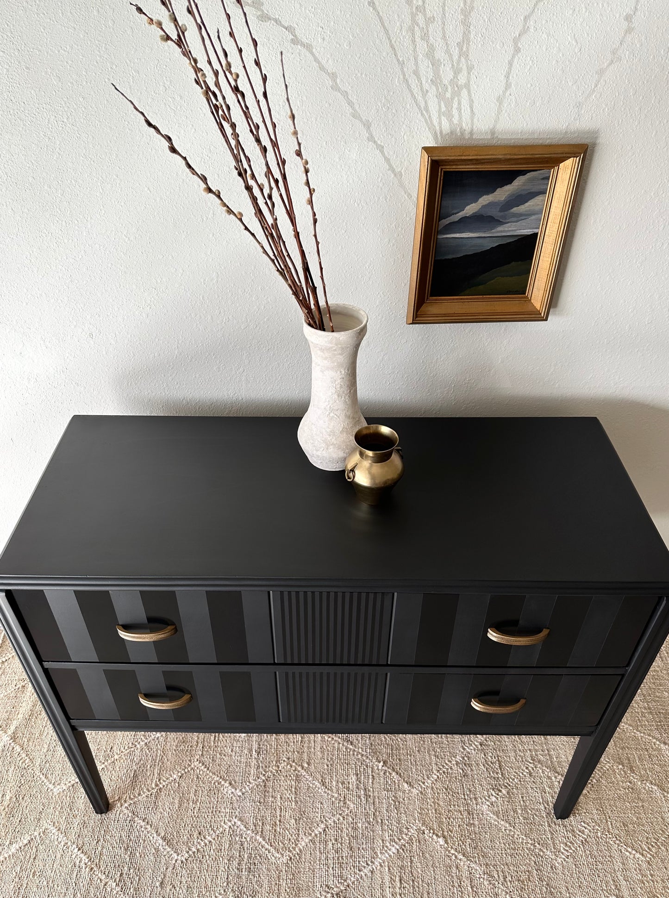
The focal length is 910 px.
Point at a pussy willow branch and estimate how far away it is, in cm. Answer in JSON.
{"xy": [308, 188], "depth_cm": 148.2}
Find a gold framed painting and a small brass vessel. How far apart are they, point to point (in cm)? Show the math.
Gold framed painting: at (491, 232), depth ≈ 167.2 cm
Small brass vessel: at (374, 463), depth ≈ 155.5 cm
Gap across the image ≈ 47.9 cm
Depth gap = 167.2 − 155.5 = 11.7 cm
Distance = √(gap across the image² + depth gap²) = √(47.9² + 11.7²) = 49.3 cm
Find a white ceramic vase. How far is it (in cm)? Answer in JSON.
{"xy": [333, 389], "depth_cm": 161.1}
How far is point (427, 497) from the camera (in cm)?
164.1
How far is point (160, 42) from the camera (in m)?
1.488
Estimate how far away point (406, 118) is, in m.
1.553
